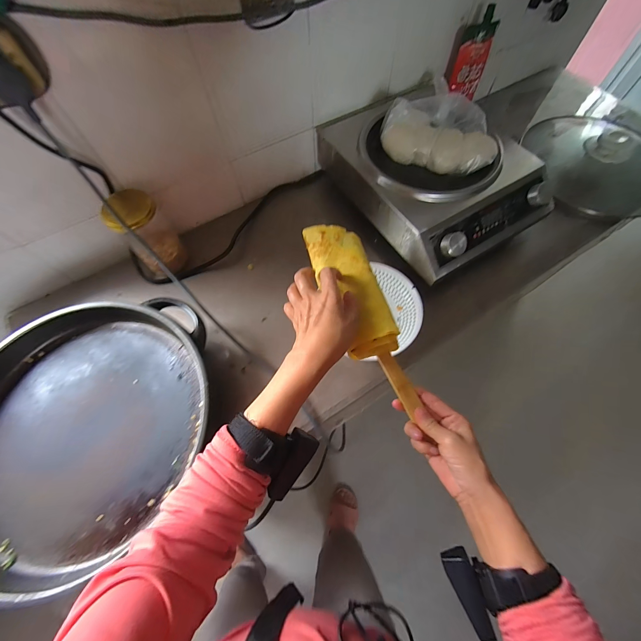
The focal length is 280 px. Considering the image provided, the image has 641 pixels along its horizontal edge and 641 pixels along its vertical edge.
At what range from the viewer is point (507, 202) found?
1.745 ft

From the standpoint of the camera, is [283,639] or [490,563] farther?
[283,639]

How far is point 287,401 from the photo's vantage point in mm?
281

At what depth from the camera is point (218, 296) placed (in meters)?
0.575

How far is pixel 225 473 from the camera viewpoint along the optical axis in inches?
9.83

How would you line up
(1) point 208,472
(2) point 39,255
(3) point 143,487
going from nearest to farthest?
(1) point 208,472
(3) point 143,487
(2) point 39,255

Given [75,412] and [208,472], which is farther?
[75,412]

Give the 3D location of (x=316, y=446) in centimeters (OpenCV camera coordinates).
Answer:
(-0.5, 14.0, 31.6)

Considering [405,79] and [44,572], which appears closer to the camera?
[44,572]

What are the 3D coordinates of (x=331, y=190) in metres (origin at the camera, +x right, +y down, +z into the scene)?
(0.025, -0.311, 0.676)

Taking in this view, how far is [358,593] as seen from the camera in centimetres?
52.6

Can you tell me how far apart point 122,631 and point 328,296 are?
0.299 metres

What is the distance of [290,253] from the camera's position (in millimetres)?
626

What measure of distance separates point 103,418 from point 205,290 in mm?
275

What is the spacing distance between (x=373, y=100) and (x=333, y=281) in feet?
1.792

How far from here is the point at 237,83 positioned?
1.579 feet

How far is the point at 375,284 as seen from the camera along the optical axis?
391 millimetres

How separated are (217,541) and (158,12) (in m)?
0.618

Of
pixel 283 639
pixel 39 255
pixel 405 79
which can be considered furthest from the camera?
pixel 405 79

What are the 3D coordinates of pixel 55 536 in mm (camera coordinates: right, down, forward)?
(-338, 275, 361)

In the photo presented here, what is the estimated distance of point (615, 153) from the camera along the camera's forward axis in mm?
654

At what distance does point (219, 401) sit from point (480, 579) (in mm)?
415

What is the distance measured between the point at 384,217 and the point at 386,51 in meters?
0.335
